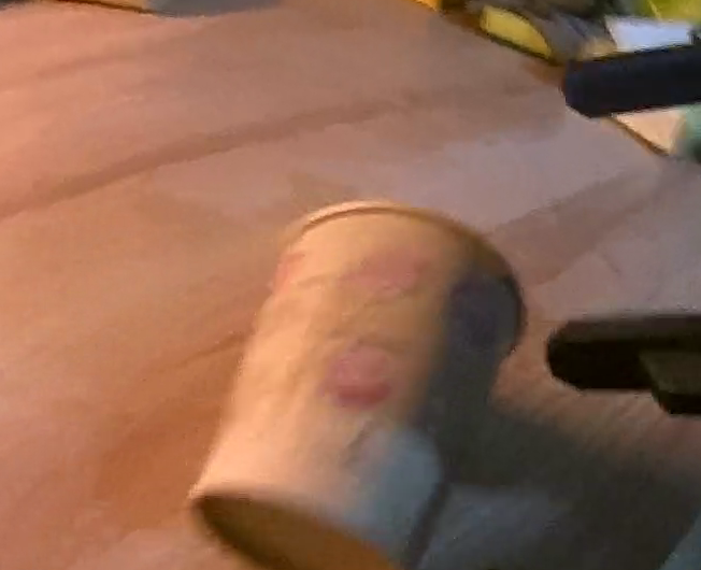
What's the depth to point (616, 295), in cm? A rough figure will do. It's about 30 cm away.
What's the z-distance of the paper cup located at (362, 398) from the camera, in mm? It's roughly 133 mm from the lens.
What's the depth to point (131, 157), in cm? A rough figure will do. 28 cm from the camera.
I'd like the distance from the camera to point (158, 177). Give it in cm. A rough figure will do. 27 cm.
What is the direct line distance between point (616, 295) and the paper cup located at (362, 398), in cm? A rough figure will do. It's about 21 cm.
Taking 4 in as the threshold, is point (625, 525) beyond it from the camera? Yes
